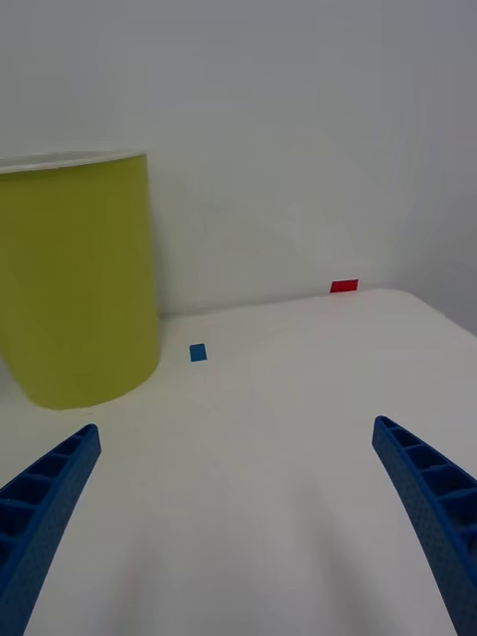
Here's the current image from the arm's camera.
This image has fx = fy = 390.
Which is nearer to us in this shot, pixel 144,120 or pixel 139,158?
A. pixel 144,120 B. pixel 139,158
B.

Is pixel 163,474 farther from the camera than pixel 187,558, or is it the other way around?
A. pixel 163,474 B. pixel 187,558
A.

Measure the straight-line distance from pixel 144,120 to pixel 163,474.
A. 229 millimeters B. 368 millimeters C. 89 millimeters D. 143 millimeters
B.

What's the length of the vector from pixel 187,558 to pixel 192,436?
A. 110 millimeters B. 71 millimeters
A.

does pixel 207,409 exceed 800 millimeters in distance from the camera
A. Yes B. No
B.

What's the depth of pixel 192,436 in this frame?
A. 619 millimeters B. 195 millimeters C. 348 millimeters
C.

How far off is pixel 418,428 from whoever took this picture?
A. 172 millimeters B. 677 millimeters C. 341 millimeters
C.

